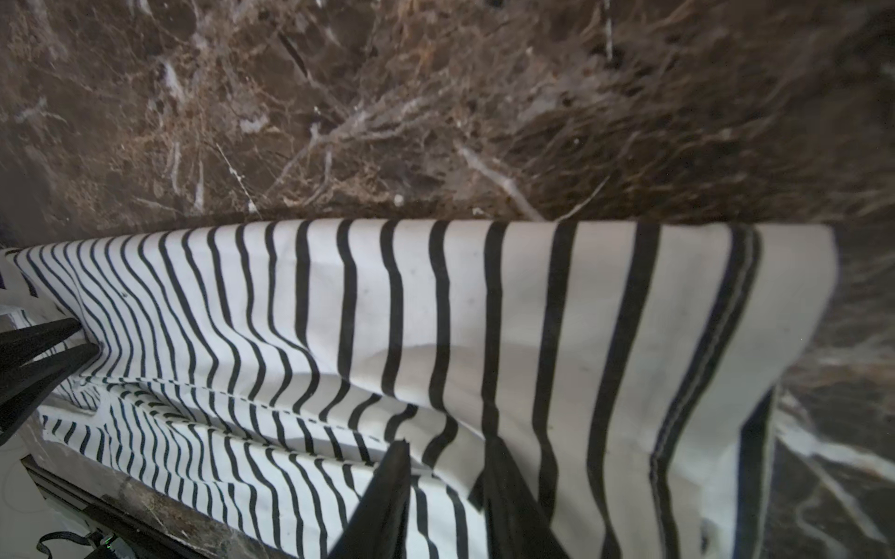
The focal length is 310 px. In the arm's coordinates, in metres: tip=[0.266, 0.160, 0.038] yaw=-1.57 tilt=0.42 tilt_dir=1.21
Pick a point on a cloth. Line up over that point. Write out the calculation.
Cloth: pixel (296, 344)
Spot straight below the gripper: (469, 413)
Gap right in the picture ~ -0.083 m
Gap up in the picture ~ 0.006 m
Picture right, in the arm's axes = (cos(yaw), sin(yaw)) = (cos(-1.57), sin(-1.57)) = (0.001, -1.000)
Picture up, in the arm's axes = (-sin(yaw), cos(yaw)) = (1.000, 0.001)
Move = gap right * picture right + gap up * picture up = -0.083 * (0.001, -1.000) + 0.006 * (1.000, 0.001) = (0.006, 0.083) m
New position = tip + move = (0.266, 0.160) + (0.006, 0.083) = (0.272, 0.243) m
Length of the move = sqrt(0.006**2 + 0.083**2) = 0.083 m
Lined up before the move (within 0.02 m)? 0.083 >= 0.02, so no
